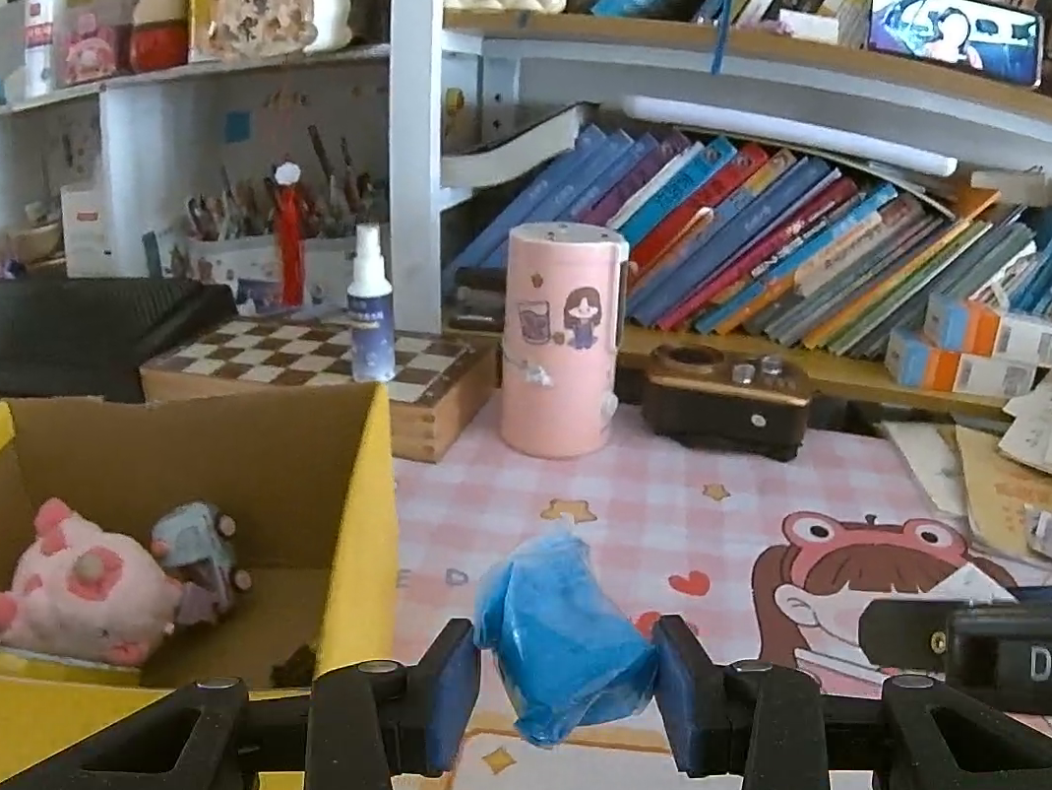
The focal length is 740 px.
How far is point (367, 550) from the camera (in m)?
0.280
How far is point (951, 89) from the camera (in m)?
0.487
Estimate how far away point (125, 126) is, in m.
0.668
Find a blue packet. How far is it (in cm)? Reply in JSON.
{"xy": [576, 664], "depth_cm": 12.8}
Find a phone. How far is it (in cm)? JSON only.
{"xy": [997, 41], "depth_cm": 45.6}
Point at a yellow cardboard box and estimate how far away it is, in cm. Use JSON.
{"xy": [297, 464], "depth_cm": 36.6}
